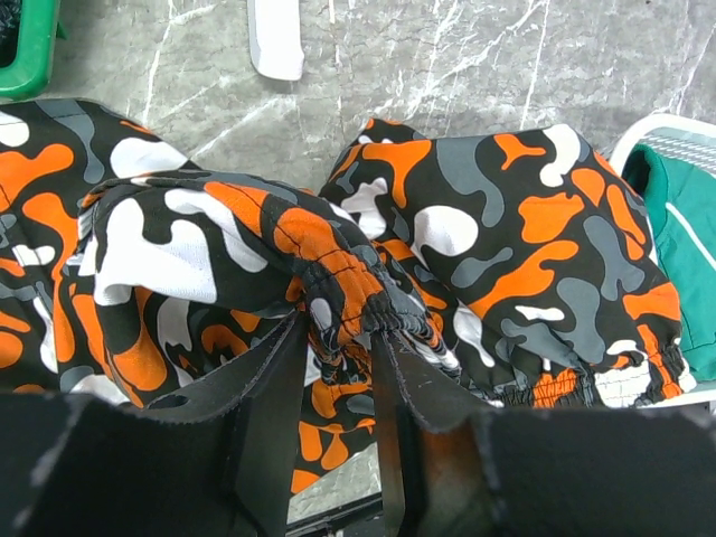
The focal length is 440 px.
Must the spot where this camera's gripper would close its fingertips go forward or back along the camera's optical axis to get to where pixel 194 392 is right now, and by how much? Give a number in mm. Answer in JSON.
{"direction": "back", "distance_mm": 69}

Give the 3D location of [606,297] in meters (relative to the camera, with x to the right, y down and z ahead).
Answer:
(0.132, 0.013, 0.229)

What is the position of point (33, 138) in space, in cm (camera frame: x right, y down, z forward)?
(-17.4, -7.2, 23.3)

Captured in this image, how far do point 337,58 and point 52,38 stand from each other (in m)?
0.180

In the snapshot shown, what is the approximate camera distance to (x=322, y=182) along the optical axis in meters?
0.320

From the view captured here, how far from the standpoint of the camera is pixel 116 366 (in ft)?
0.591

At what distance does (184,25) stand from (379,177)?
158 millimetres

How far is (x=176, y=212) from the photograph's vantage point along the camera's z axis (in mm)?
161

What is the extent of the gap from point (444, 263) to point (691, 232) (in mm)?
257

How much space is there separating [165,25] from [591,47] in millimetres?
390

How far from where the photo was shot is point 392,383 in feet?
0.286

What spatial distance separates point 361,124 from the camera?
33.0 cm

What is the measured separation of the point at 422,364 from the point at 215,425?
54 millimetres

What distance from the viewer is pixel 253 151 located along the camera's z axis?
0.298m

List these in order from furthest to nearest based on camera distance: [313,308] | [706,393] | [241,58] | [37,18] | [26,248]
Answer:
1. [706,393]
2. [241,58]
3. [26,248]
4. [37,18]
5. [313,308]

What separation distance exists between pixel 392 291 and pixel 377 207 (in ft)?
0.458

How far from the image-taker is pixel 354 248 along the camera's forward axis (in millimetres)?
153

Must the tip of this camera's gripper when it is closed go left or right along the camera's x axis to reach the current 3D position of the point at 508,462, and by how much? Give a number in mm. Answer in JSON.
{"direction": "right", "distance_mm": 17}

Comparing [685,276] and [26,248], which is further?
[685,276]

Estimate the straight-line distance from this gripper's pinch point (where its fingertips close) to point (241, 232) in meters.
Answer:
0.048

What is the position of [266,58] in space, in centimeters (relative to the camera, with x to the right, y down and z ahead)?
(-5.7, -13.5, 27.6)

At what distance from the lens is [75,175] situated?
25.1cm

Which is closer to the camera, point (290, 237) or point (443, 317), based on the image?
point (290, 237)

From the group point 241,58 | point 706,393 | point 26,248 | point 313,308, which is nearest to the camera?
point 313,308

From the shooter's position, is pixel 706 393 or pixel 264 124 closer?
pixel 264 124

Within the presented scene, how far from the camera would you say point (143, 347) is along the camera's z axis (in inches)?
7.26

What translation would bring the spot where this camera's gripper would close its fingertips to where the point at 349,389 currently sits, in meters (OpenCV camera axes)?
(0.001, 0.067, 0.164)
